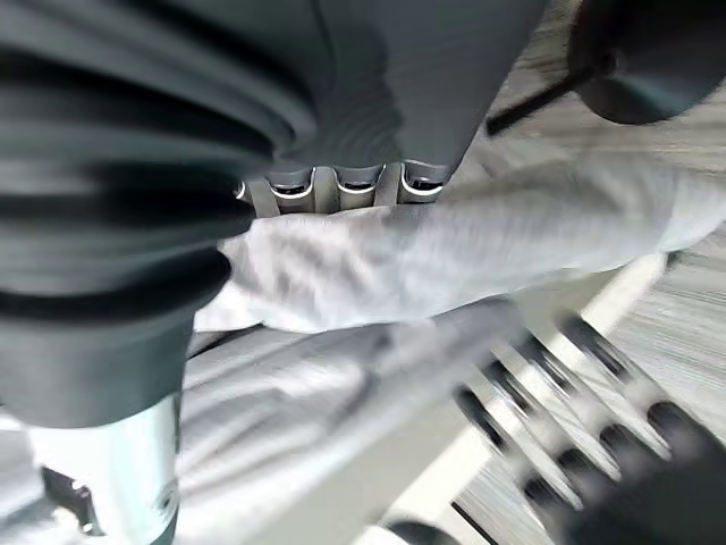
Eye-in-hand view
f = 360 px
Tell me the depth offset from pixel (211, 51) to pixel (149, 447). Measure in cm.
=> 5
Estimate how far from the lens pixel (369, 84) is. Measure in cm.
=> 6
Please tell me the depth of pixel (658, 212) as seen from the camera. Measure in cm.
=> 16
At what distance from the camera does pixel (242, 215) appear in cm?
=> 7
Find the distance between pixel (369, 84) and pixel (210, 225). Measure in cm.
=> 4
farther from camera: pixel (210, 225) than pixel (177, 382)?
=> no
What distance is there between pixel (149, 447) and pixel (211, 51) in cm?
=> 9
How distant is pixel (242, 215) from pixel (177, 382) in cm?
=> 5
